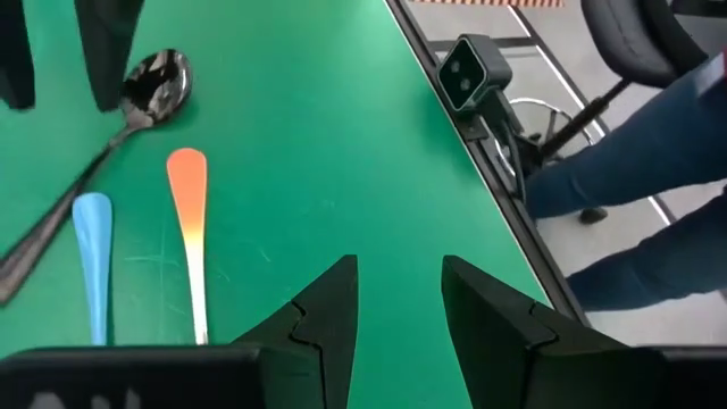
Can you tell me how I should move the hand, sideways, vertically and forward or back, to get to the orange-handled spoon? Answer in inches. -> 4.7 left / 0.2 up / 4.7 forward
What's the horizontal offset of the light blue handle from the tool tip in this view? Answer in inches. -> 6.2 left
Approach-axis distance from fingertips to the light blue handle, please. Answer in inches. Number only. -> 3.4
